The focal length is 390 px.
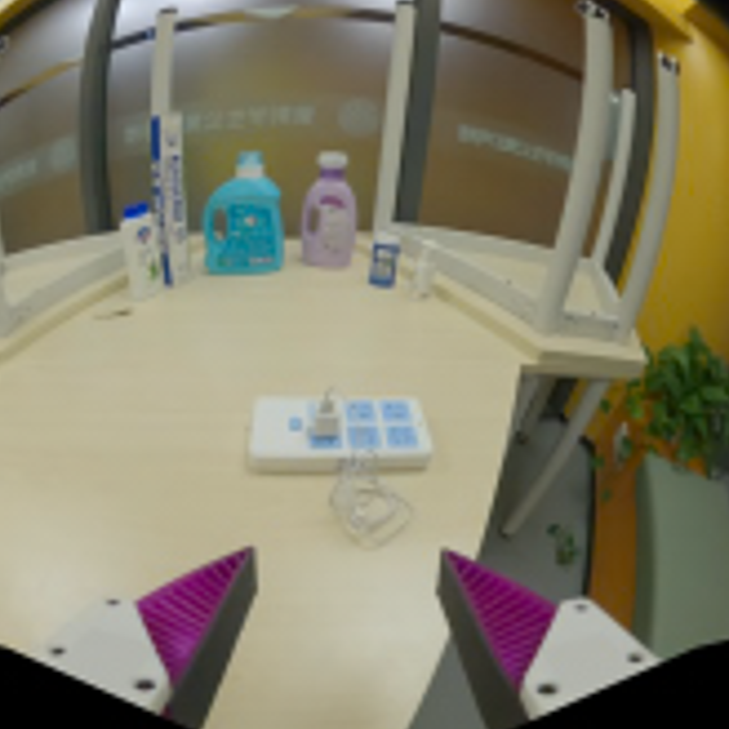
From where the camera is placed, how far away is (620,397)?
1.430 m

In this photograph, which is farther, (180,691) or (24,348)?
(24,348)

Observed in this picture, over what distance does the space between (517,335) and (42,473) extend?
31.29 inches

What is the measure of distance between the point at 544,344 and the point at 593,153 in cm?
37.4

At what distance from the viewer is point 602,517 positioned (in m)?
1.166

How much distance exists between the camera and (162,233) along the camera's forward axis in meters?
0.707

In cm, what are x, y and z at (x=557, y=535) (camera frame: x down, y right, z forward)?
(61.9, 73.6, 122.6)

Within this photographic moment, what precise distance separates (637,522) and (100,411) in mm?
1285

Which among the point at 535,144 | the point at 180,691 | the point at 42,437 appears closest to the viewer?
the point at 180,691

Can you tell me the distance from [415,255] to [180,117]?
64.5 cm

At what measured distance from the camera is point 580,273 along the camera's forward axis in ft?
3.687

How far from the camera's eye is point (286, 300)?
2.473 feet

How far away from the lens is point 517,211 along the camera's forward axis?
119.2cm

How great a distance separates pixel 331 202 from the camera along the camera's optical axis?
0.817 m

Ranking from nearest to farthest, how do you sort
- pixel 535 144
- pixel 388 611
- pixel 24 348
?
pixel 388 611
pixel 24 348
pixel 535 144

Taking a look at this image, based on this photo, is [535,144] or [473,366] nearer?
[473,366]

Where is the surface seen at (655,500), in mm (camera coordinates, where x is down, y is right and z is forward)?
(338, 802, 782)

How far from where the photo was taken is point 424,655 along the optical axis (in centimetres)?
26.2

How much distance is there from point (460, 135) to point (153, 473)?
1186 millimetres

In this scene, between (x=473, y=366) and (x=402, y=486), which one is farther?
(x=473, y=366)

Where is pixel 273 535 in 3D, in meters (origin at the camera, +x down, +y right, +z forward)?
(0.166, -0.089, 0.348)

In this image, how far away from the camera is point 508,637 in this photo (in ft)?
0.271

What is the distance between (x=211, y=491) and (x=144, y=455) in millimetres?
106
